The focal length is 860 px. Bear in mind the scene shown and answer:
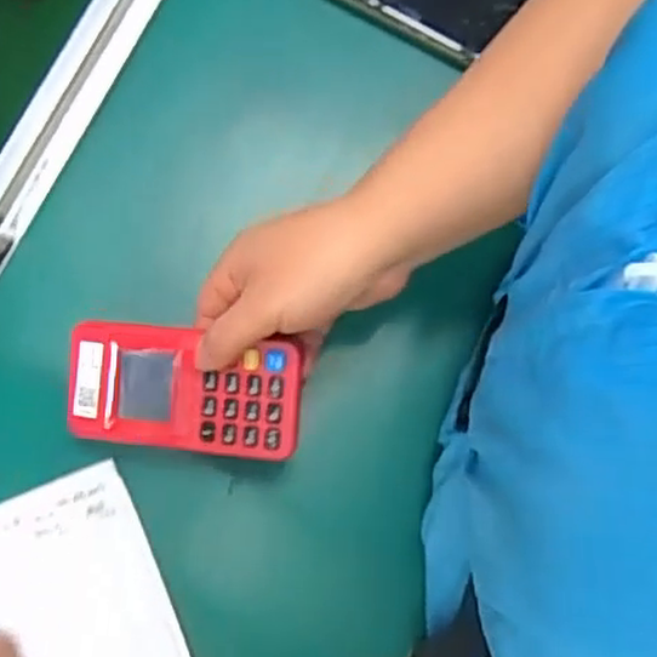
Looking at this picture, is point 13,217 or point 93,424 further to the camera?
point 13,217

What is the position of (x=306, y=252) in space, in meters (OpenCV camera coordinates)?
(-0.011, -0.034, 0.385)

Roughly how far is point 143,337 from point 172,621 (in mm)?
153

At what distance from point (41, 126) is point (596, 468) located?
0.403 metres

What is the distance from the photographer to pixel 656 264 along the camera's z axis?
223mm

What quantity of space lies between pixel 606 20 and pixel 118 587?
0.354 metres

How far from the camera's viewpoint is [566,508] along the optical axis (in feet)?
0.809

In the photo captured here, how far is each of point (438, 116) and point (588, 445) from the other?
0.586 feet

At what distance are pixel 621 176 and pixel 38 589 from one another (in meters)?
0.357

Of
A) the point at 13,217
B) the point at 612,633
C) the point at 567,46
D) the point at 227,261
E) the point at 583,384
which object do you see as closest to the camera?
the point at 612,633

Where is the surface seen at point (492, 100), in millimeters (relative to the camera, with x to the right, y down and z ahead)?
(67, -95, 365)

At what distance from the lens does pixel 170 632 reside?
450 millimetres

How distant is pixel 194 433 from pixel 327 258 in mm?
121

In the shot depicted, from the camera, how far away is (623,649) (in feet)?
0.681

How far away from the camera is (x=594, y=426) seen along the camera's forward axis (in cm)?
24.3

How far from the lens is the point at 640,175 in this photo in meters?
0.237

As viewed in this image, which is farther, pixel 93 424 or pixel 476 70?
pixel 93 424

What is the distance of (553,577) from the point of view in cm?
24.5

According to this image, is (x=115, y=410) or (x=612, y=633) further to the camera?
(x=115, y=410)

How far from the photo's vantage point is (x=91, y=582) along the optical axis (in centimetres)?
44.8

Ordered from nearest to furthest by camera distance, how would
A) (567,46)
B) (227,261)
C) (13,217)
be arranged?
(567,46) → (227,261) → (13,217)

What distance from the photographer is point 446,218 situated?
1.254 ft

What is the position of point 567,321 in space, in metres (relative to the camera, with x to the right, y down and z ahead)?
(0.071, -0.002, 0.269)
